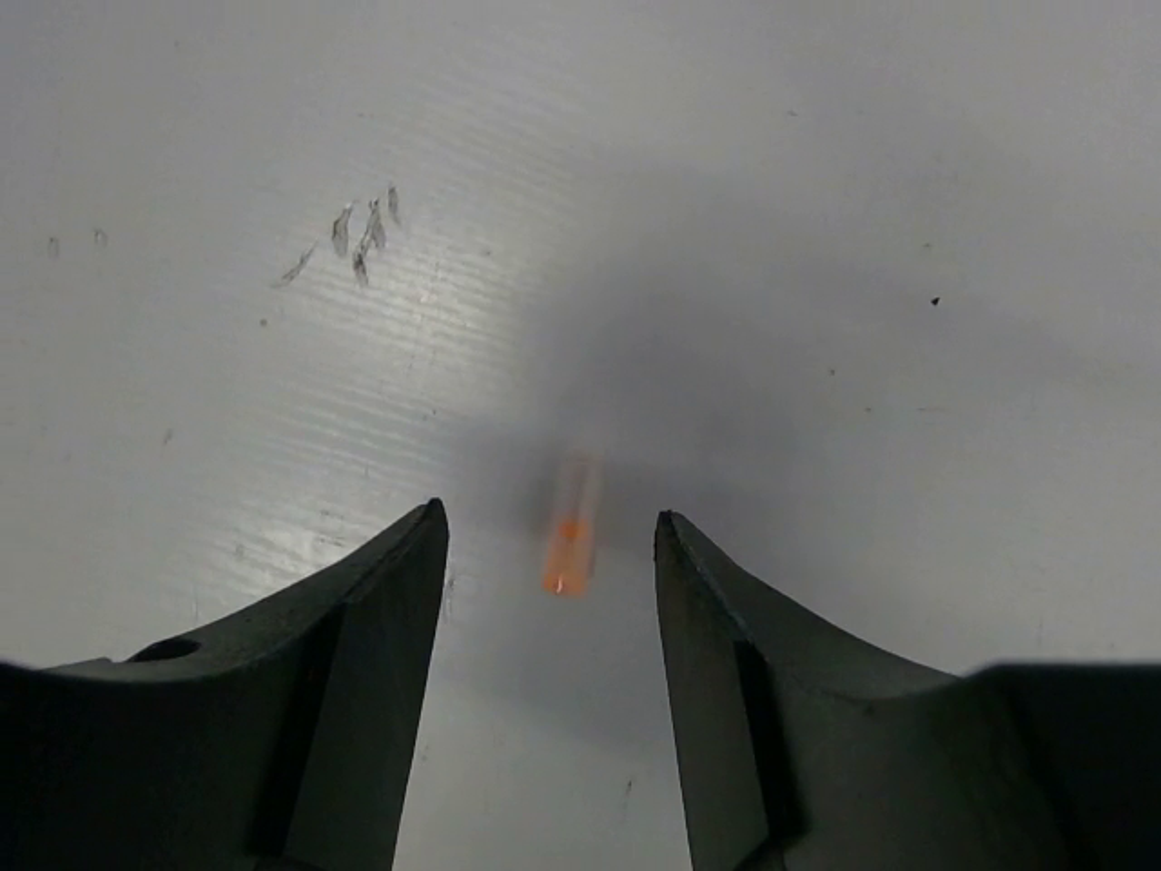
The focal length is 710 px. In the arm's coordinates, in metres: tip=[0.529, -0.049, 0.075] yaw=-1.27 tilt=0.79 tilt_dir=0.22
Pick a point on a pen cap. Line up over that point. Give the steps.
Pen cap: pixel (570, 532)
Where the gripper would land: (543, 483)
Gap right in the image: about 0.008 m
Gap up in the image: about -0.014 m
Image right, in the arm's axes = (cos(yaw), sin(yaw)) = (cos(-1.27), sin(-1.27)) = (0.296, -0.955)
Image up, in the arm's axes = (-sin(yaw), cos(yaw)) = (0.955, 0.296)
Move = gap right * image right + gap up * image up = 0.008 * (0.296, -0.955) + (-0.014) * (0.955, 0.296) = (-0.011, -0.012) m
New position = tip + move = (0.529, -0.049) + (-0.011, -0.012) = (0.518, -0.061) m
Distance to move = sqrt((-0.011)^2 + (-0.012)^2) = 0.016 m
Lined up before moving (within 0.02 m)? 0.016 < 0.02, so yes
